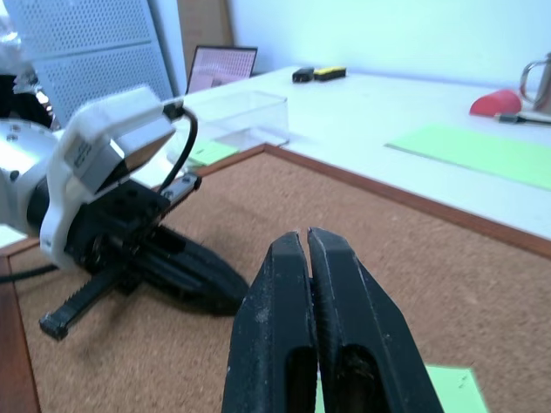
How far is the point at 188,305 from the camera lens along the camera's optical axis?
0.202 m

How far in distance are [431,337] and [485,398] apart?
0.108 feet

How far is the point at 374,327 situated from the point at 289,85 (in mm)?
735

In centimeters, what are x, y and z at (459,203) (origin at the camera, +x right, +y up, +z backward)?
(15.6, 0.3, -28.7)

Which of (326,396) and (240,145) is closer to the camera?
(326,396)

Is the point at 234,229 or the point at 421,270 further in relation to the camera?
the point at 234,229

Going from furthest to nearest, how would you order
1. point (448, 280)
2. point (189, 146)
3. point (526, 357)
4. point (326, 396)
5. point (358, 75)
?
point (358, 75) → point (189, 146) → point (448, 280) → point (526, 357) → point (326, 396)

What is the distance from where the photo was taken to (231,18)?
1.034 meters

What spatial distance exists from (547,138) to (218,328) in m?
0.418

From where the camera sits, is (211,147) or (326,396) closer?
(326,396)

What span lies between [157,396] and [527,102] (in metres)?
0.570

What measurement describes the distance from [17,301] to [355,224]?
0.787ft

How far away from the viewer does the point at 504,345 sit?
16.3cm

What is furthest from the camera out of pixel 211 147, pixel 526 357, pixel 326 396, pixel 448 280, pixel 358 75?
pixel 358 75

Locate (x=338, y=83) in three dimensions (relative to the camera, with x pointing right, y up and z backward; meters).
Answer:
(0.133, 0.260, -0.718)

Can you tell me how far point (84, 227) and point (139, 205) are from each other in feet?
0.103

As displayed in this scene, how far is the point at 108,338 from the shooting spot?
0.188 metres

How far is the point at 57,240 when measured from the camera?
18.4 centimetres

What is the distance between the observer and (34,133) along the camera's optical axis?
221 mm

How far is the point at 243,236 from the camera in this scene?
0.261m

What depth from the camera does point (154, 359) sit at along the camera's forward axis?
174mm

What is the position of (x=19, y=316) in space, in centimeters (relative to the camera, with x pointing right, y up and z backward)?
(-16.0, -6.9, -20.8)

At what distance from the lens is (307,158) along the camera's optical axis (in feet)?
1.227
